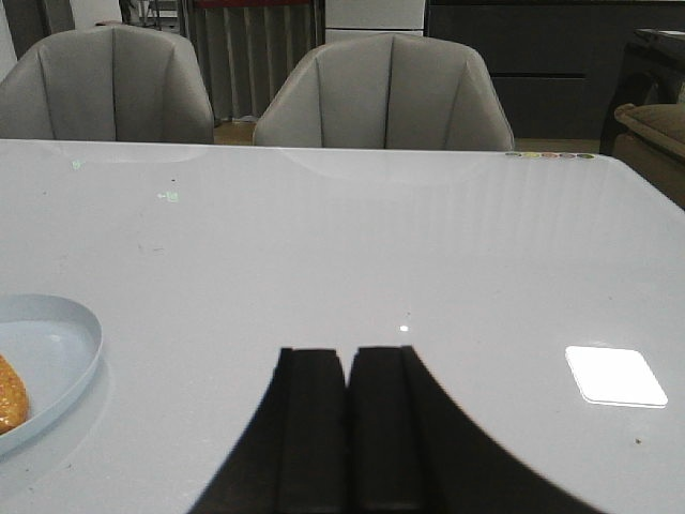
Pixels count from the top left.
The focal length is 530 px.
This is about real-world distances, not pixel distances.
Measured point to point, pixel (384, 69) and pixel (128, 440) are 88 centimetres apart.
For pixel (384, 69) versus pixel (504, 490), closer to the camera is pixel (504, 490).
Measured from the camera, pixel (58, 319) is 45 centimetres away.
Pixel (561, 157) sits 85 centimetres from the camera.
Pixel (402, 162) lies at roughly 83 centimetres from the camera.
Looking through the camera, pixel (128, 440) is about 33 centimetres away.
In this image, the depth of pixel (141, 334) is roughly 43 centimetres.
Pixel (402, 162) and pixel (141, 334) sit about 52 centimetres from each other.
